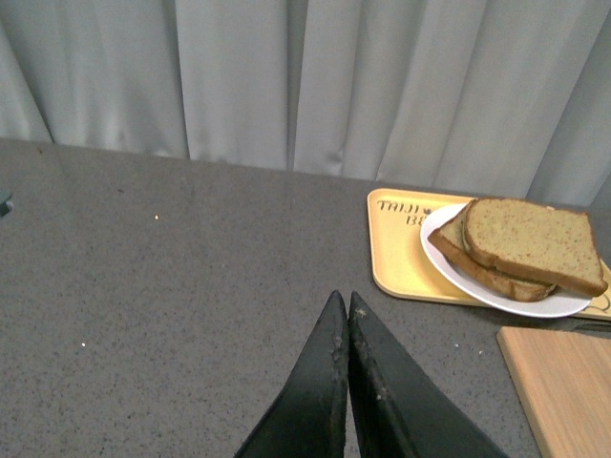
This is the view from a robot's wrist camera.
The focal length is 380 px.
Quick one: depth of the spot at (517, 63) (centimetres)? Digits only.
51.8
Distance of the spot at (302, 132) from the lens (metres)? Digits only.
0.611
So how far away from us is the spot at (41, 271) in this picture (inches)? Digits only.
17.2
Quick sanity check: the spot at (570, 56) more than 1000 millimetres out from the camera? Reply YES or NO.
NO
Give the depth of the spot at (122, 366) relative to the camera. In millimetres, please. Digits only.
347
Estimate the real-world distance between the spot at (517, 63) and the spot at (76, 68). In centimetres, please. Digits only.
66.4
